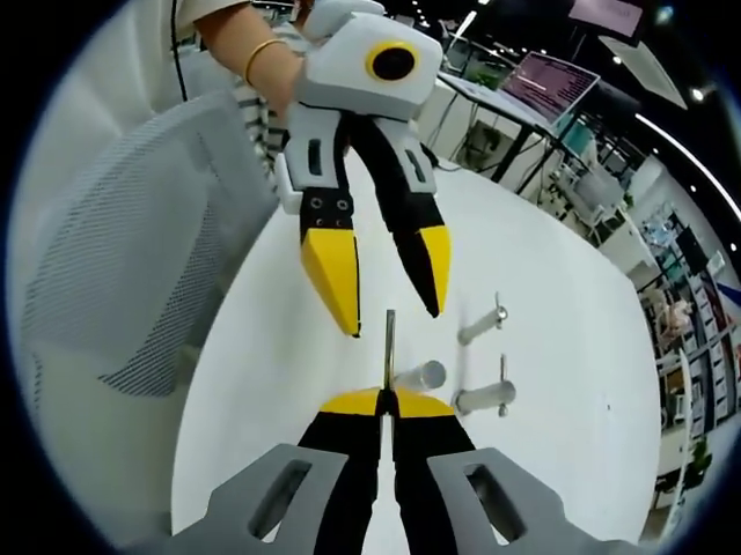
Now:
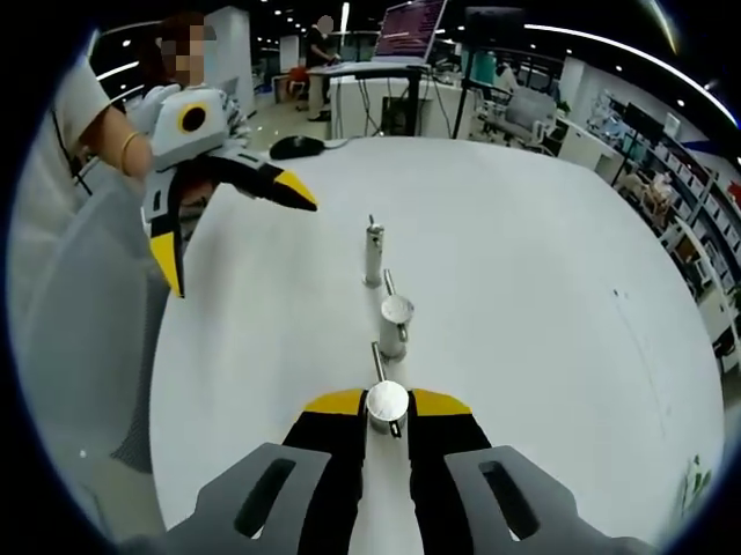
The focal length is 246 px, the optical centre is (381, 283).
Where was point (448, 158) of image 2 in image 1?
[535, 231]
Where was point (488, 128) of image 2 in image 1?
[553, 189]
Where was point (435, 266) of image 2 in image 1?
[509, 341]
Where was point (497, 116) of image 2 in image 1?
[567, 182]
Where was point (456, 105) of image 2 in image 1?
[539, 158]
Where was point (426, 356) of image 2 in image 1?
[484, 416]
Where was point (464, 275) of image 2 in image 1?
[525, 357]
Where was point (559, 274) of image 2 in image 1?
[580, 378]
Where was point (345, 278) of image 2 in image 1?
[445, 325]
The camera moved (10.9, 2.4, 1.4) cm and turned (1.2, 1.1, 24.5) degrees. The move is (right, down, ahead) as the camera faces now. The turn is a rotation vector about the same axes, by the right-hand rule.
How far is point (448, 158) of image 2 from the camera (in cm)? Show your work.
Match in image 1: (535, 231)
Lens distortion: too large to triangulate
Estimated depth ~ 42.5 cm
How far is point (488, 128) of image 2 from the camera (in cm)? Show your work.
Match in image 1: (553, 189)
Lens distortion: too large to triangulate
Estimated depth ~ 228.2 cm
